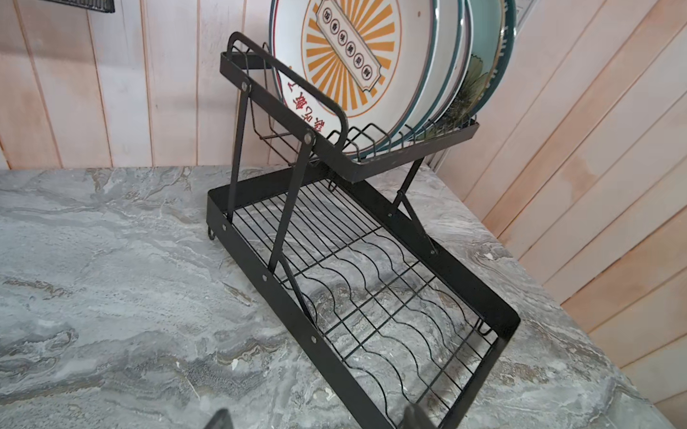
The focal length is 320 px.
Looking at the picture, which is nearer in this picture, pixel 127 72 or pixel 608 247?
pixel 127 72

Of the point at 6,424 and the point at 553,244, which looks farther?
the point at 553,244

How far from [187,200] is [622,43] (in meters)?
0.794

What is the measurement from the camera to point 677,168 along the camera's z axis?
57.7 centimetres

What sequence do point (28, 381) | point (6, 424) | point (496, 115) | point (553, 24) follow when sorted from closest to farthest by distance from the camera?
point (6, 424) → point (28, 381) → point (553, 24) → point (496, 115)

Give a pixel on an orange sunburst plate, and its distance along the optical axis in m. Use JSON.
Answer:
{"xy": [349, 34], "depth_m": 0.326}

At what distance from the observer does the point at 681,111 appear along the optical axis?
0.572 meters

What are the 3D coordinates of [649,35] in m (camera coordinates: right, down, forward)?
(0.503, -0.274, 0.601)

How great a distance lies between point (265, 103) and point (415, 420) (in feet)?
0.940

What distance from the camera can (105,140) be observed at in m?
0.513

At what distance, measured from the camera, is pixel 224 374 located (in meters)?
0.346

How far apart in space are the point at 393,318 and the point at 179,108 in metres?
0.480

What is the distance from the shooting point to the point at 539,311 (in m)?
0.616

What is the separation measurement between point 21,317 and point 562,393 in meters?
0.720

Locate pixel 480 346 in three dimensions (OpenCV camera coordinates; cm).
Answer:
(20.2, 18.5, 48.6)

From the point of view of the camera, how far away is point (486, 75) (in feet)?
1.200

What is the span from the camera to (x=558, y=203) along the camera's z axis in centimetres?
71.3

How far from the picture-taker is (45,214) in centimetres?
41.3
